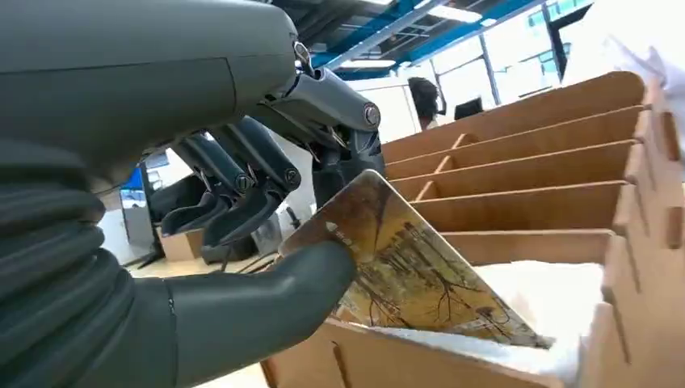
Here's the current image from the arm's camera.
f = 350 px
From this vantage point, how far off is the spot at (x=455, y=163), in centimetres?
21.8
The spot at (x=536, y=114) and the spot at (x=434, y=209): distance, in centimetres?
8.6
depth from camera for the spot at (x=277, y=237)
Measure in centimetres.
71.0
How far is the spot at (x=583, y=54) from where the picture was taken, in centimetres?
63.4
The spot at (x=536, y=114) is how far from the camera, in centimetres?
20.0
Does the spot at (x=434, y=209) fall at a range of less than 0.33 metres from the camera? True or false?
True
